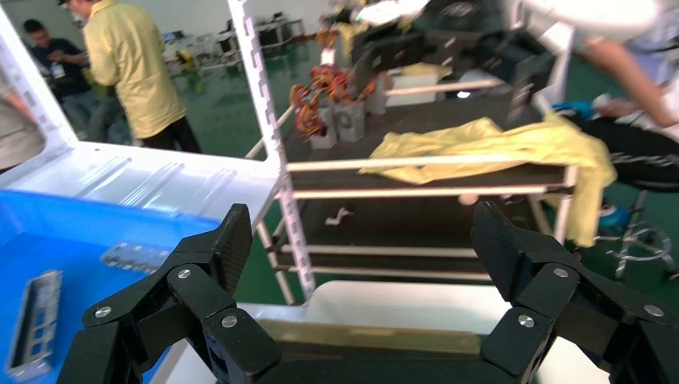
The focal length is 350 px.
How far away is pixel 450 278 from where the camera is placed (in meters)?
1.410

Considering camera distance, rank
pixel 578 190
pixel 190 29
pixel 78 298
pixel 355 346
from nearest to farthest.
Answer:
1. pixel 78 298
2. pixel 355 346
3. pixel 578 190
4. pixel 190 29

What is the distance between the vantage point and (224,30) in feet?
18.470

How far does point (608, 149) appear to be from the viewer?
132.8cm

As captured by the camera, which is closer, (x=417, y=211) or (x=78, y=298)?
(x=78, y=298)

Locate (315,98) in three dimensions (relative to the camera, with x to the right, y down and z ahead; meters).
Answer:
(-0.106, -0.426, 1.507)

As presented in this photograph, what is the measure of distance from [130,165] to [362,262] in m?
0.905

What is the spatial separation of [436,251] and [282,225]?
0.679 metres

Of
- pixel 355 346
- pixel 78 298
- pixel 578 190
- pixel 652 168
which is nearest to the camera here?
pixel 78 298

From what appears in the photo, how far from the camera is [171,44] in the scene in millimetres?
5336

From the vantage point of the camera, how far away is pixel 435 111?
1557 millimetres

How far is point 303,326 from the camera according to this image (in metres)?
0.675

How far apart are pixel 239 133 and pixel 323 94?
2.516 m

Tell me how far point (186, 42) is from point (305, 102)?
16.046 ft

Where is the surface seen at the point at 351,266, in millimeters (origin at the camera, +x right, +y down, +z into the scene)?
(42, 274, 1368)

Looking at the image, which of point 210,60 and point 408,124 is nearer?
point 408,124

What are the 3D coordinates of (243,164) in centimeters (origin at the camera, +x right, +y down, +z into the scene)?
(-19.1, -6.3, 68.3)

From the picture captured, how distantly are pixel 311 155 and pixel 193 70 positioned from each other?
5089mm

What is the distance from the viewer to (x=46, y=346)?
36.4 cm

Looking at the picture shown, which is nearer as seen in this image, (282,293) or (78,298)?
(78,298)

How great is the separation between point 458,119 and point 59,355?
4.684ft

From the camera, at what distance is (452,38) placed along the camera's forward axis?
282mm

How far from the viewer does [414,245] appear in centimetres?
141.3
